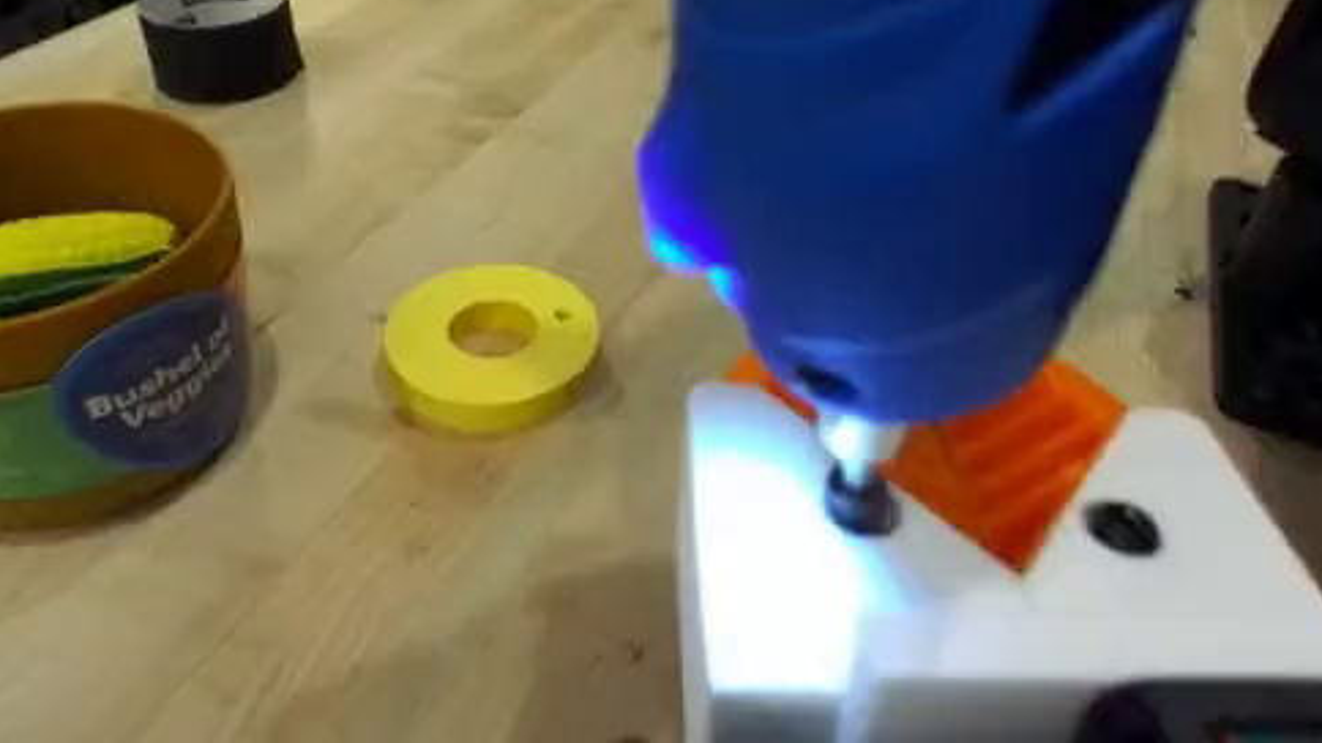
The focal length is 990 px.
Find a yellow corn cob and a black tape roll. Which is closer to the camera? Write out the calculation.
Yellow corn cob: at (34, 247), depth ≈ 34.7 cm
Black tape roll: at (217, 17), depth ≈ 58.8 cm
Depths: 34.7 < 58.8
Closer: yellow corn cob
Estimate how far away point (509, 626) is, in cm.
31.9
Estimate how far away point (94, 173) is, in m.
0.395
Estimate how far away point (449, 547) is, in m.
0.342
